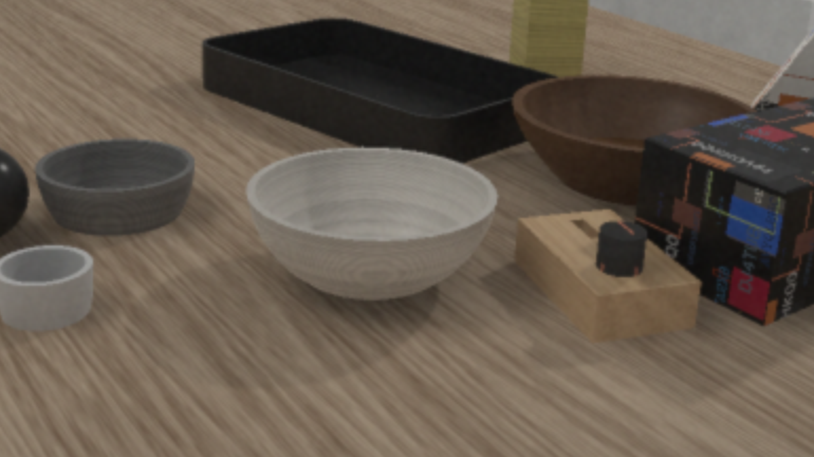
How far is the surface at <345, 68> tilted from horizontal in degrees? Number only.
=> 1
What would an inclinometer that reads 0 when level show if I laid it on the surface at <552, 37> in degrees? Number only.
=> 90
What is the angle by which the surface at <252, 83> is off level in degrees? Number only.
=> 90
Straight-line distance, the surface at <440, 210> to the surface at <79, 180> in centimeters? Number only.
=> 16.5
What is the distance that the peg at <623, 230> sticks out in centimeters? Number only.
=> 1.5
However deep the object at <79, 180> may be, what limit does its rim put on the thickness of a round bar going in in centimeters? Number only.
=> 5.9
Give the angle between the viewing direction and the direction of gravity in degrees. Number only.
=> 66
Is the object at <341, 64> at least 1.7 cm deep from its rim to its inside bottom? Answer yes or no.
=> yes
